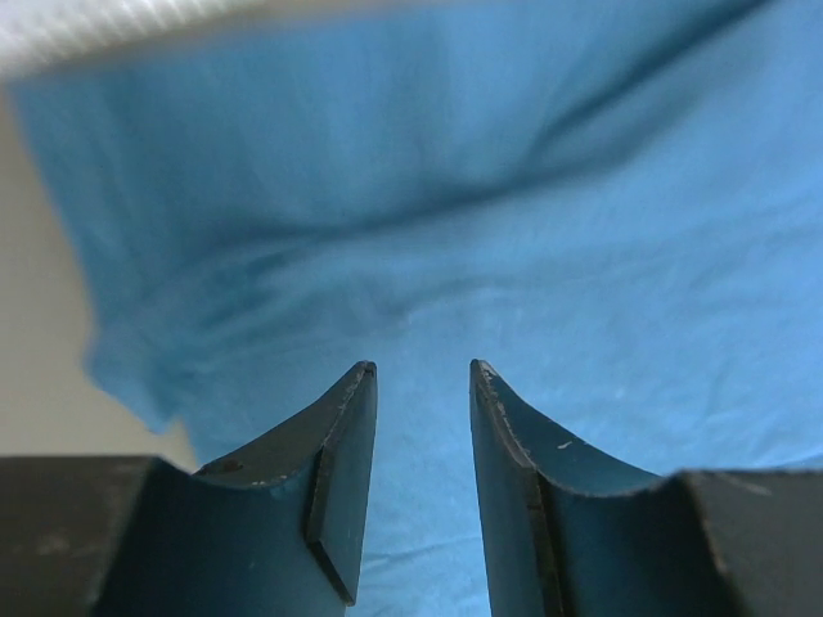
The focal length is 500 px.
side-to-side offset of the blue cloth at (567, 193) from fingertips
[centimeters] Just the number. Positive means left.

-5.2

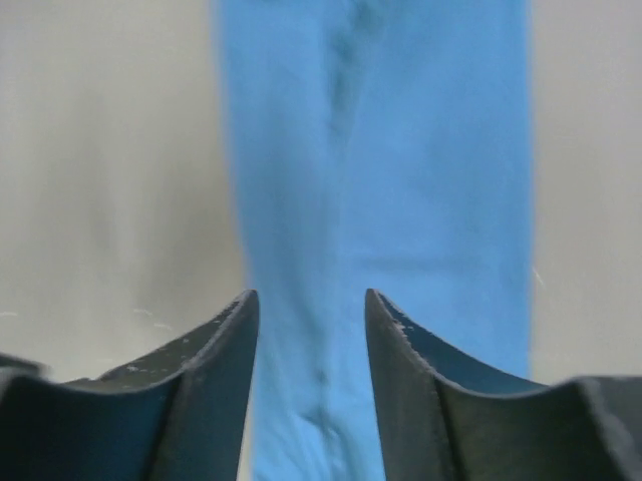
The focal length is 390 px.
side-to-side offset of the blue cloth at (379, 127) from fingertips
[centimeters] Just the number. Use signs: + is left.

-4.6

